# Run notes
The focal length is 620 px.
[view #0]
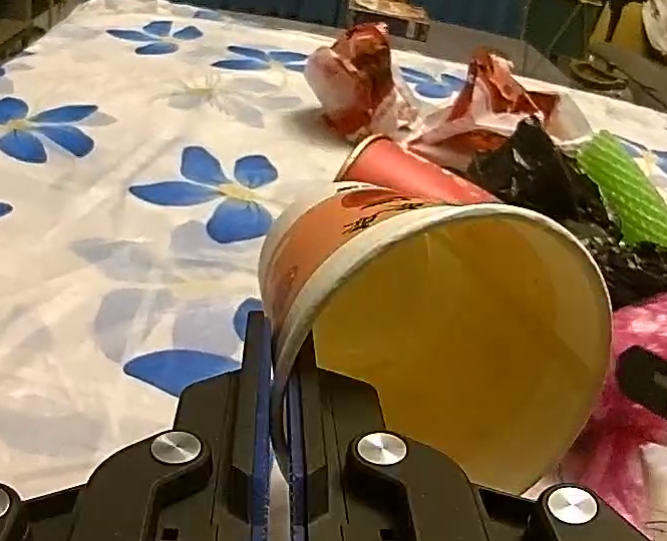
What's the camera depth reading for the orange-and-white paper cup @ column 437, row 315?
162 mm

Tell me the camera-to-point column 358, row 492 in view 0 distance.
81 mm

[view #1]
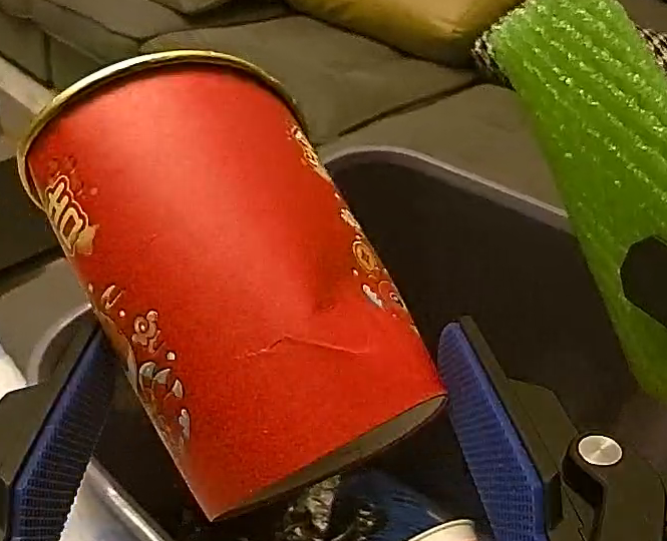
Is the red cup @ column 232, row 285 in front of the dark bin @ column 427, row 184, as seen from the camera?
yes

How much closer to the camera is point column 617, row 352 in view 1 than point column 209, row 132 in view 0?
126 mm

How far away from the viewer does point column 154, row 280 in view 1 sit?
96 mm

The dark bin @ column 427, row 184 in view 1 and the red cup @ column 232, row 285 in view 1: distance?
237 mm

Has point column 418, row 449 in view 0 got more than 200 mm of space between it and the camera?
no

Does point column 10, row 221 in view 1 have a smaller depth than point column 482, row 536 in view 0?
no

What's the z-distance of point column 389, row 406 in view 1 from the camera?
94 mm

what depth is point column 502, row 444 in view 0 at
137 mm

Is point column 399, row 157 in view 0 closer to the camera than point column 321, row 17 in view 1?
yes

